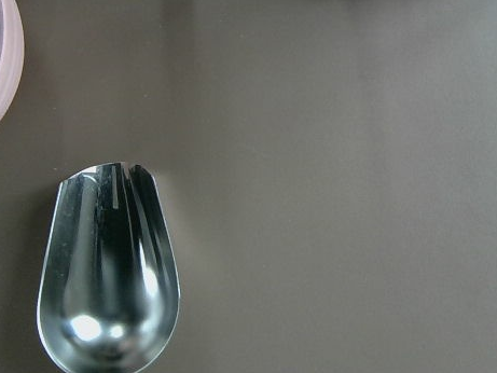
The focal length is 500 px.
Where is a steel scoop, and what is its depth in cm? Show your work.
Position in the image: (108, 296)
Opposite edges: (43, 268), (175, 268)
Span in pixels = 175 - 43 = 132 px
Actual span: about 9.3 cm
Depth = focal length * actual span / span in pixels = 500 * 9.3 / 132 = 35.2 cm
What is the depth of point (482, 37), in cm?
40.8
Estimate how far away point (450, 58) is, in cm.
40.5
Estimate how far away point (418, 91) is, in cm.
40.2
